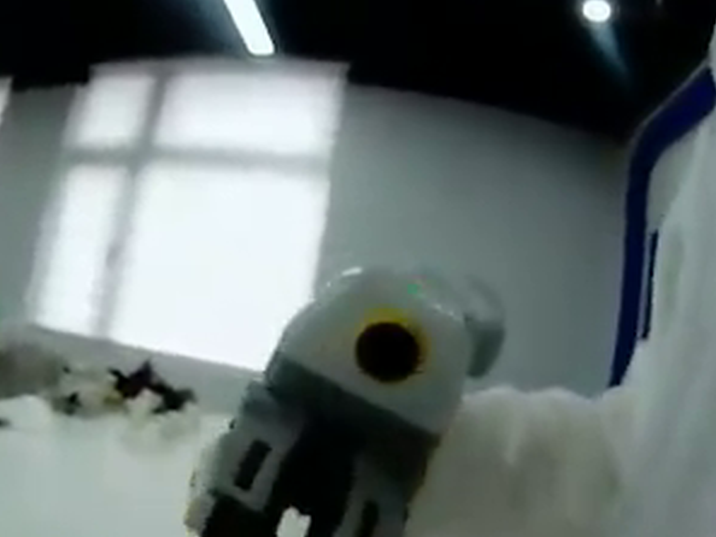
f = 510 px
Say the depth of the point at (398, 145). The range from the camera to the point at (398, 145) is 273.7 cm.
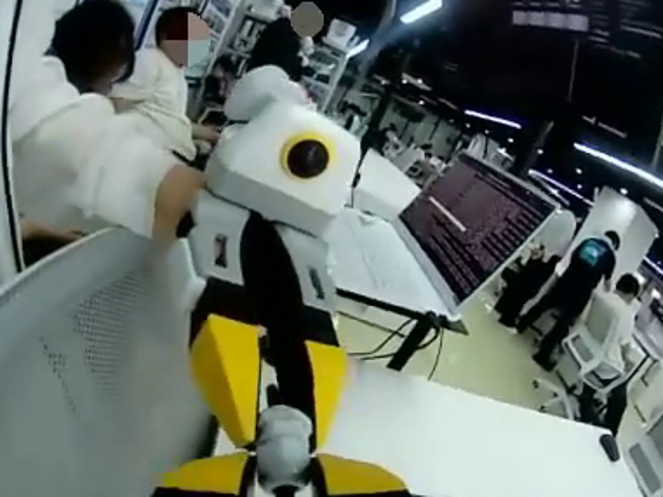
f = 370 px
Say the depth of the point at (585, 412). The range from the camera to the point at (585, 412) is 240.3 cm.
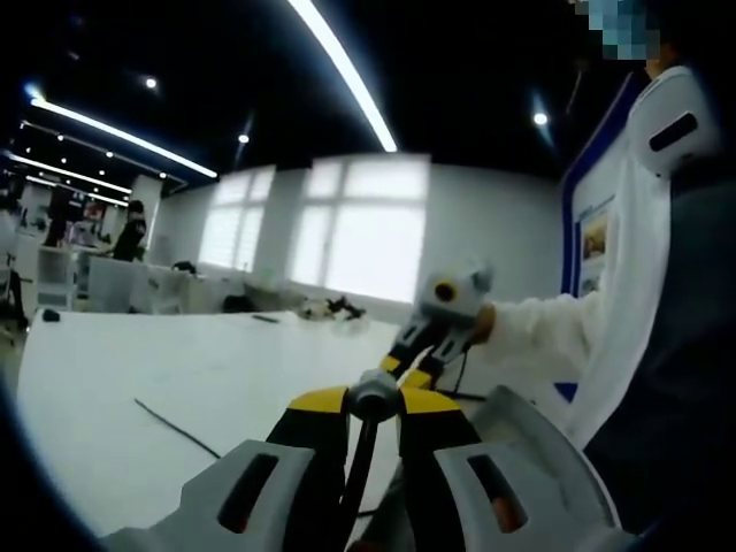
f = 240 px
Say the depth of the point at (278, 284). The range from the camera to the point at (278, 284) is 300.1 cm.
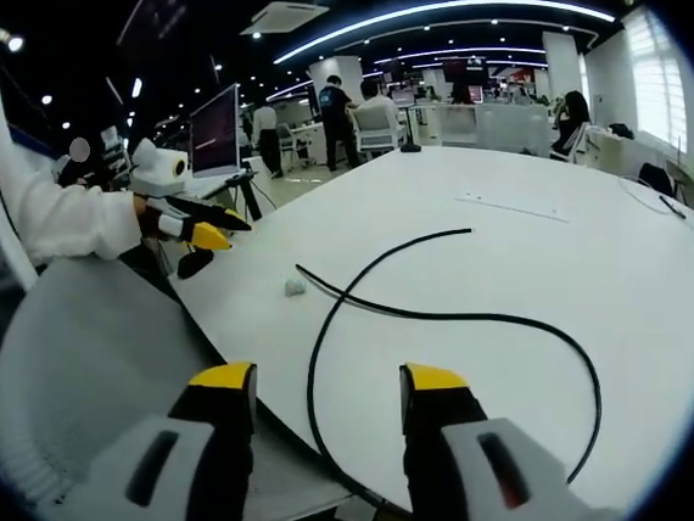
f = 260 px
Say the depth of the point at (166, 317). The range from the camera to the point at (166, 317) is 35.1 cm.
